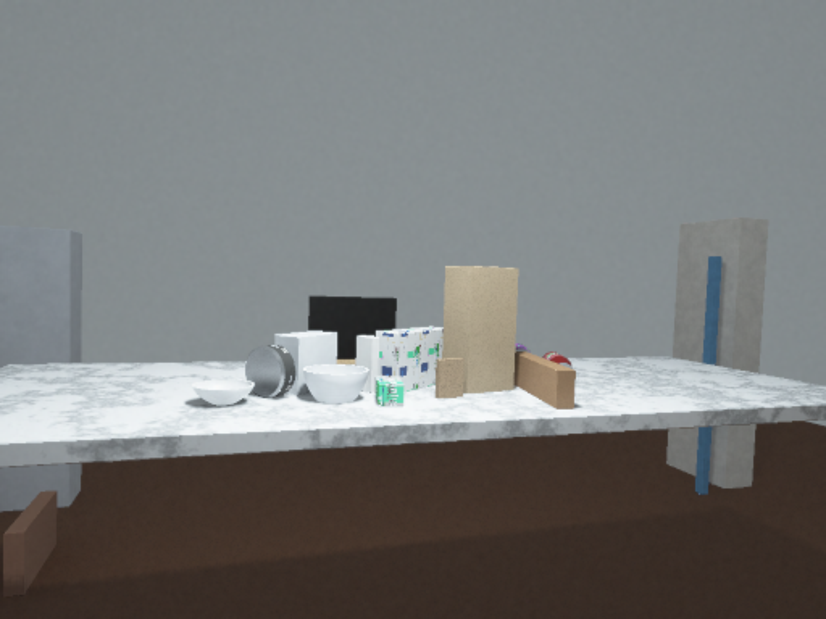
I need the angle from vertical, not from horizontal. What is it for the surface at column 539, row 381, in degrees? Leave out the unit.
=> 0
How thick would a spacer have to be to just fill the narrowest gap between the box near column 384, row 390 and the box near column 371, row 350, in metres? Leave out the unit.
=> 0.03
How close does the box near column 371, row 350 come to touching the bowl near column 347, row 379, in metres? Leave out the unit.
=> 0.03
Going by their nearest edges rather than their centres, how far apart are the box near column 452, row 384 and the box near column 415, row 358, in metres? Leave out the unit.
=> 0.07
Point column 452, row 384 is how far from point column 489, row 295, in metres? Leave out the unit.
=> 0.17
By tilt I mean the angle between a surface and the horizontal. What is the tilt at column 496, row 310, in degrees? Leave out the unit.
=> 90
